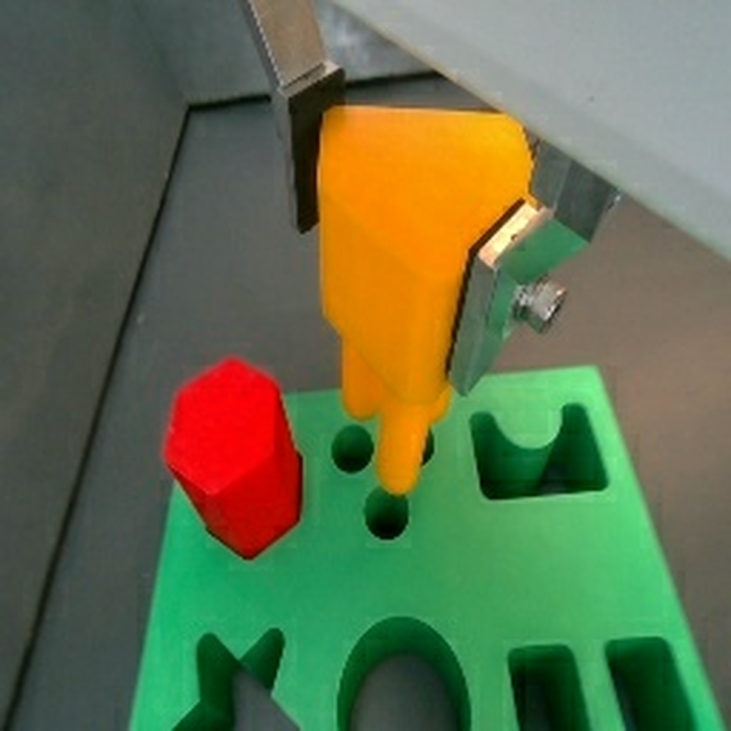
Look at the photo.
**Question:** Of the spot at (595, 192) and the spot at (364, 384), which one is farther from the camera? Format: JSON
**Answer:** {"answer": "spot at (364, 384)"}

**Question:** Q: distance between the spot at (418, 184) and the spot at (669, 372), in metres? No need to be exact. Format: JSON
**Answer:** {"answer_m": 0.26}

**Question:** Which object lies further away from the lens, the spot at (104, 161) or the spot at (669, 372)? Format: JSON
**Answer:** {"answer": "spot at (104, 161)"}

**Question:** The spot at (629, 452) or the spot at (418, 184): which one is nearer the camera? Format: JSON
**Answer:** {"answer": "spot at (418, 184)"}

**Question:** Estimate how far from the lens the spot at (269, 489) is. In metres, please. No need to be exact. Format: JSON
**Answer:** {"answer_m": 0.19}

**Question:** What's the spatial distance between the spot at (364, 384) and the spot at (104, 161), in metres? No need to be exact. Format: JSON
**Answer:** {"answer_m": 0.34}

